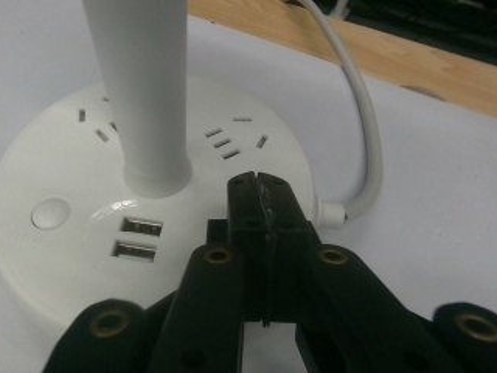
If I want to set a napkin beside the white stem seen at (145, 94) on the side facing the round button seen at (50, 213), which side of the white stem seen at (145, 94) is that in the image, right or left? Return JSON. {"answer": "left"}
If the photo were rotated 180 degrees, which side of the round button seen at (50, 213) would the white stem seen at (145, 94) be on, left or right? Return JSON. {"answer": "left"}
